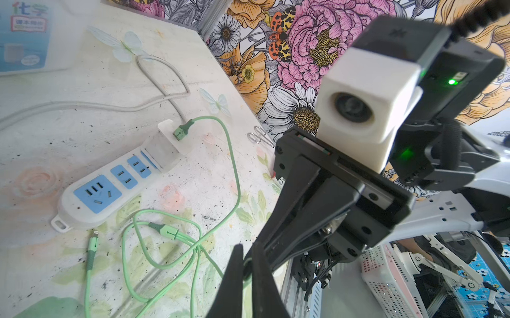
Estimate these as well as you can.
Give the horizontal offset in the image from the fingertips to the white power strip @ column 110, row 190.
(A) 173 millimeters to the left (B) 173 millimeters to the right
(A) 173 millimeters to the left
What distance is the white charger block from the robot's fingertips?
(A) 215 millimeters (B) 146 millimeters (C) 316 millimeters (D) 464 millimeters
(A) 215 millimeters
How far away along the pointing direction is the white power strip from the gripper fingertips?
(A) 197 millimeters (B) 118 millimeters
(B) 118 millimeters
